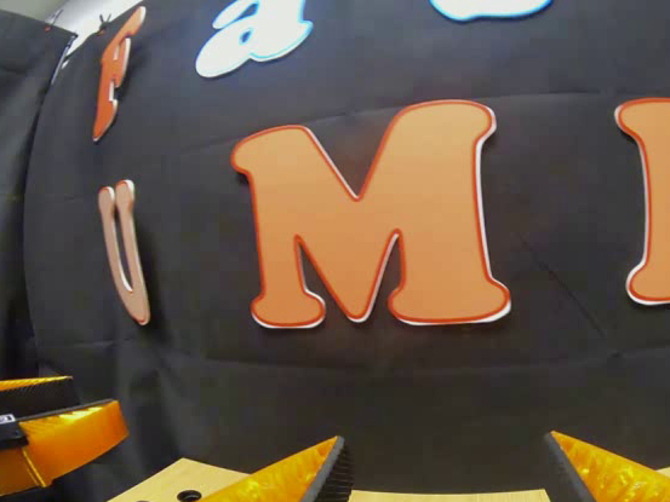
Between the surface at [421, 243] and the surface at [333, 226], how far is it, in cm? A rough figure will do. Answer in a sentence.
My estimate is 12cm.
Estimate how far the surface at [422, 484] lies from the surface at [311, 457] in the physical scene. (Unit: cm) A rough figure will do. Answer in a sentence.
The distance is about 58cm.
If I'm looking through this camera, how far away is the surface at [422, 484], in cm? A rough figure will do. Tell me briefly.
54cm, roughly.
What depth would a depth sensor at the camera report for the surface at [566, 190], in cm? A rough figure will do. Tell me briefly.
41cm, roughly.
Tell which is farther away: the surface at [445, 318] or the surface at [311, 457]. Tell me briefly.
Looks like the surface at [445, 318].
